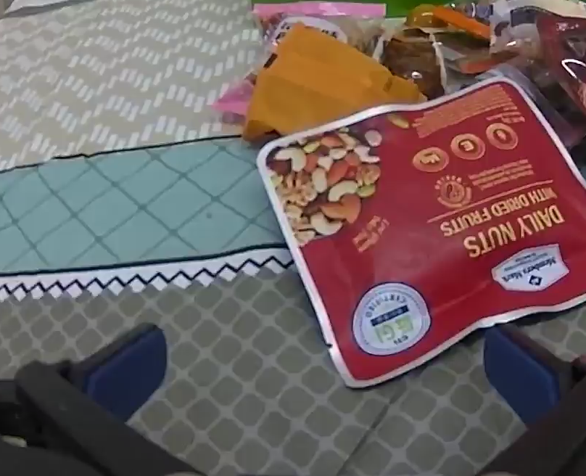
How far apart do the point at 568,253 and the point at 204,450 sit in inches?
6.12

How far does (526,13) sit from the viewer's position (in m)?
0.25

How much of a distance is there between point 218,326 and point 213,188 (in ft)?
0.26

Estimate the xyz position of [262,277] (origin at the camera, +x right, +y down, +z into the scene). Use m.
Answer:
(-0.012, 0.016, 0.212)

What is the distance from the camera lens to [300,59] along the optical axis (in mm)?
256

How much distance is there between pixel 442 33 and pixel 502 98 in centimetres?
11.1

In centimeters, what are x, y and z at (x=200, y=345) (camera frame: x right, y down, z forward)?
(-3.4, 4.0, 19.6)

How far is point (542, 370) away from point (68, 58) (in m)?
0.39

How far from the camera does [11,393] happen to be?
8.8 cm

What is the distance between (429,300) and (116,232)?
0.14 meters

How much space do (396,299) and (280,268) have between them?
0.05 m

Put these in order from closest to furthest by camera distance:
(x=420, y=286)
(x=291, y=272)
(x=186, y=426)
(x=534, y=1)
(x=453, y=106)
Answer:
(x=186, y=426)
(x=420, y=286)
(x=291, y=272)
(x=453, y=106)
(x=534, y=1)

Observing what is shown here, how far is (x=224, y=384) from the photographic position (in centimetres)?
18.2

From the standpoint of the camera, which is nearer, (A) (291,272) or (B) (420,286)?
(B) (420,286)

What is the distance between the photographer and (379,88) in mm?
235

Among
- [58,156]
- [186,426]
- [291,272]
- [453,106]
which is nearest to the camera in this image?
[186,426]

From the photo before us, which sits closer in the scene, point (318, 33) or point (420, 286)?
point (420, 286)

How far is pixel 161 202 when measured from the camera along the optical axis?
252 millimetres

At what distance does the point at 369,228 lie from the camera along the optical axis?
0.664 ft

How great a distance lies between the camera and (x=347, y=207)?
0.21 metres

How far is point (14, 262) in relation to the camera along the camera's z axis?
0.23 meters

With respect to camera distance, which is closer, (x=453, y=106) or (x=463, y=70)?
(x=453, y=106)

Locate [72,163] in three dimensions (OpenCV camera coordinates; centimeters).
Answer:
(-12.4, -3.9, 28.2)
